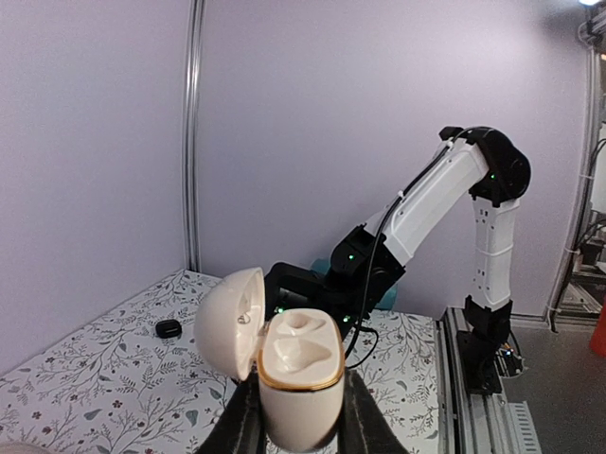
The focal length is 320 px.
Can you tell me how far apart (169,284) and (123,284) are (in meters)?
0.141

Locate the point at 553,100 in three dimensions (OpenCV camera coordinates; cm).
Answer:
(58.1, -28.1, 54.7)

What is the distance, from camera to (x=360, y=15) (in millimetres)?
643

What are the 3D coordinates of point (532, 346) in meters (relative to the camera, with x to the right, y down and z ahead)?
(0.518, 0.276, 0.556)

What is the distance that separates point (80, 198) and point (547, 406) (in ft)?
3.153

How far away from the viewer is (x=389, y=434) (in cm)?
6.0

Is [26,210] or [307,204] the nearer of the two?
[26,210]

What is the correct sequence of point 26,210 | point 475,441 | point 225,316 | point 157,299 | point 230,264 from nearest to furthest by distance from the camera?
point 225,316 → point 475,441 → point 26,210 → point 157,299 → point 230,264

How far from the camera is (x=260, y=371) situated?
7.3 cm

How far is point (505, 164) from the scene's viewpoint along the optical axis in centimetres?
35.6

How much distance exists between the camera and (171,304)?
711mm

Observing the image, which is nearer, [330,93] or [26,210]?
[26,210]

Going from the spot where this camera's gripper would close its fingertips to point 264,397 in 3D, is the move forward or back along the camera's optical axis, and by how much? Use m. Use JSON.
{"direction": "back", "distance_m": 0.021}

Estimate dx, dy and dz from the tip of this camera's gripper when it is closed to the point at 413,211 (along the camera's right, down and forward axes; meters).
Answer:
(0.131, -0.065, 0.266)

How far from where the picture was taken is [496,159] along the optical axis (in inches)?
13.83

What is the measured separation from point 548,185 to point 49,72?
1.066 metres

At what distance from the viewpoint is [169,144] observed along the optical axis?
2.598ft

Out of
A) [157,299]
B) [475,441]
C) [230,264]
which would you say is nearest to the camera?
[475,441]

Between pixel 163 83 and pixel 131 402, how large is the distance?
0.716m

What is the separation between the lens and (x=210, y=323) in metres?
0.081

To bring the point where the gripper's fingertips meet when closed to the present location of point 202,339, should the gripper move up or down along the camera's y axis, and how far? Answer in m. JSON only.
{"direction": "up", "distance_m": 0.020}

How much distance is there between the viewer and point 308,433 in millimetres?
71

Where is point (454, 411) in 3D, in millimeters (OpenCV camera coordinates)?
(246, 302, 416)

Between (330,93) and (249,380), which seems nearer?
(249,380)

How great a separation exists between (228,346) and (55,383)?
56.3cm

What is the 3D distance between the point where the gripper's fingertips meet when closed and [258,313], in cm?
2.8

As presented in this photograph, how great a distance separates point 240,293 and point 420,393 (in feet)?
1.678
